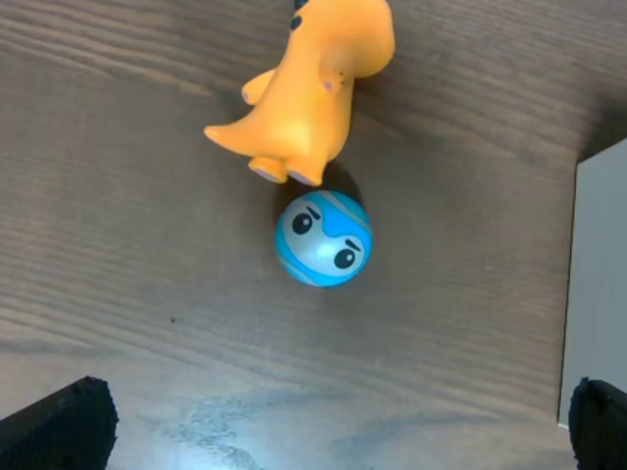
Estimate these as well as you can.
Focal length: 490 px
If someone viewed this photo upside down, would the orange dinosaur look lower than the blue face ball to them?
yes
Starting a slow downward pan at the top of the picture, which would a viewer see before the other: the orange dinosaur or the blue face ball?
the orange dinosaur
